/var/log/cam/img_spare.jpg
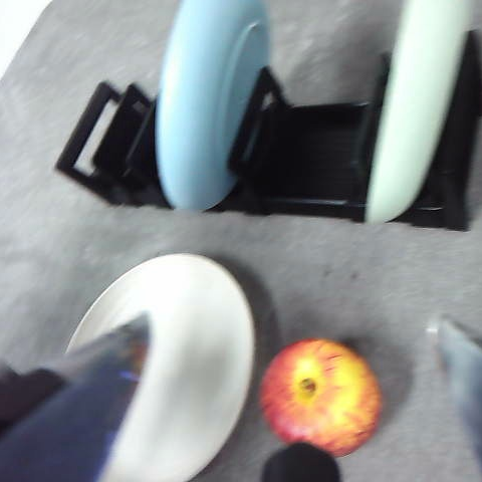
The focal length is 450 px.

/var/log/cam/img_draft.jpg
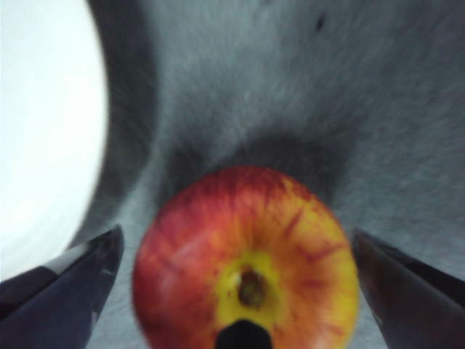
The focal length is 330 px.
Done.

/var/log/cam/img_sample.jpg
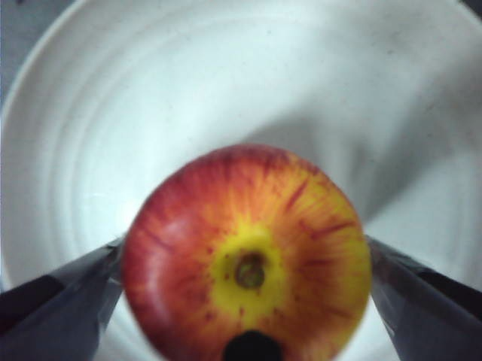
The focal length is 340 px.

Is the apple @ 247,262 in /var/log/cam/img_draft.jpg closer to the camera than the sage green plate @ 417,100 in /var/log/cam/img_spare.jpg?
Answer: Yes.
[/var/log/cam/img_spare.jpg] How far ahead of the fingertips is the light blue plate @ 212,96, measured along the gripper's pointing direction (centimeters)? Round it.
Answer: 20 cm.
